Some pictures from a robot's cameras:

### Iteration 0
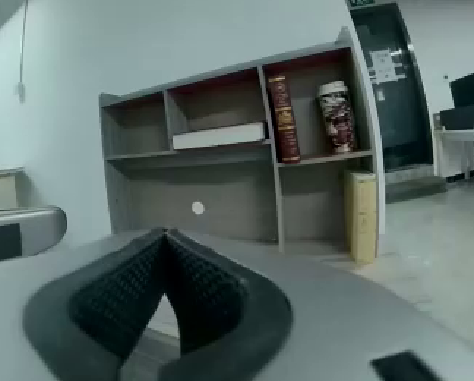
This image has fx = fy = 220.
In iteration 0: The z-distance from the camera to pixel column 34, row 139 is 100 cm.
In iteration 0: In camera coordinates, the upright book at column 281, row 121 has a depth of 55 cm.

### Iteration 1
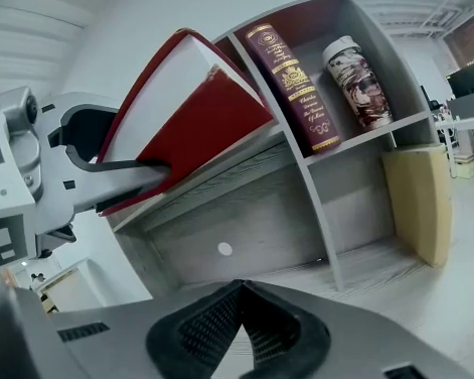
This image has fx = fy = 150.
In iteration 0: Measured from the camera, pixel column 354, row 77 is 52 cm away.
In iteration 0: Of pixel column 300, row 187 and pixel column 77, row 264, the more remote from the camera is pixel column 300, row 187.
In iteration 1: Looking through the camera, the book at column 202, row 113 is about 10 cm away.
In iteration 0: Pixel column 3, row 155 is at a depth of 114 cm.
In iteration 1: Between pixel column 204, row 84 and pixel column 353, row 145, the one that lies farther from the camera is pixel column 353, row 145.
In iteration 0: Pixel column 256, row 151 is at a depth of 73 cm.
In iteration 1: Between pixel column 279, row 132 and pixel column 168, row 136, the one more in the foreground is pixel column 168, row 136.
